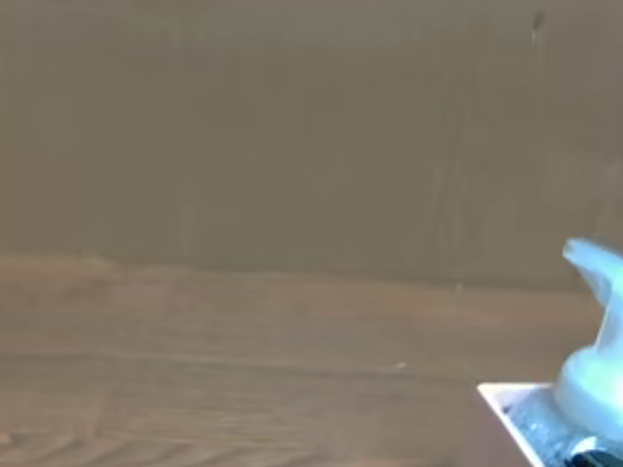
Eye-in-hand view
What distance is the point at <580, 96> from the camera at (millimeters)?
Maybe 627 mm.
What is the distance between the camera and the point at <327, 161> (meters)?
Around 0.612 m.
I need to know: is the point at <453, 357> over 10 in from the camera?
Yes
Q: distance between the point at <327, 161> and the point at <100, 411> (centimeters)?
It comes to 29.4 cm.
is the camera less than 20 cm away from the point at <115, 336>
No
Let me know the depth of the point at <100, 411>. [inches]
Maybe 16.6 in.
